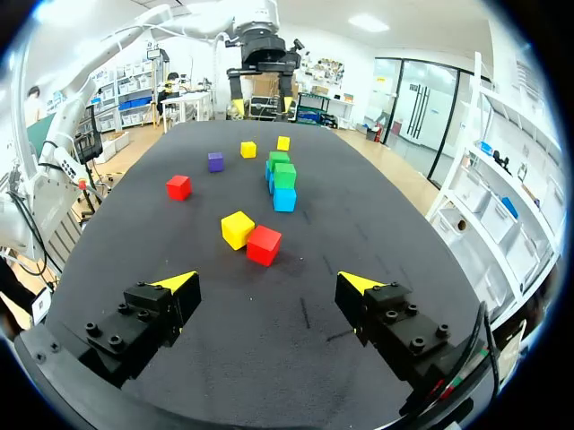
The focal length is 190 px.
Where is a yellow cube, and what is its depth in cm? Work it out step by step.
Pixel: (238, 226)
Opposite edges: (225, 240), (248, 217)
Apparent size = √((248 − 225)² + (240 − 217)²) = 33 px
Physical size ≈ 4.0 cm
Depth = focal length × physical size / apparent size = 190 × 4.0 / 33 = 23.0 cm
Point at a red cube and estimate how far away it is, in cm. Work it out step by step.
Pixel: (264, 242)
Opposite edges: (256, 261), (269, 229)
Apparent size = √((269 − 256)² + (261 − 229)²) = 35 px
Physical size ≈ 3.9 cm
Depth = focal length × physical size / apparent size = 190 × 3.9 / 35 = 21.2 cm
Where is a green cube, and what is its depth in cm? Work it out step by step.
Pixel: (285, 174)
Opposite edges: (285, 163), (285, 188)
Apparent size = 188 − 163 = 25 px
Physical size ≈ 4.0 cm
Depth = focal length × physical size / apparent size = 190 × 4.0 / 25 = 30.4 cm
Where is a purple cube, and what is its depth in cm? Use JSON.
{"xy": [213, 157], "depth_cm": 35.8}
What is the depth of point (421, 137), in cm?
285.0
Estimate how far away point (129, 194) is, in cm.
28.3
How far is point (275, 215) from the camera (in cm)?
28.7
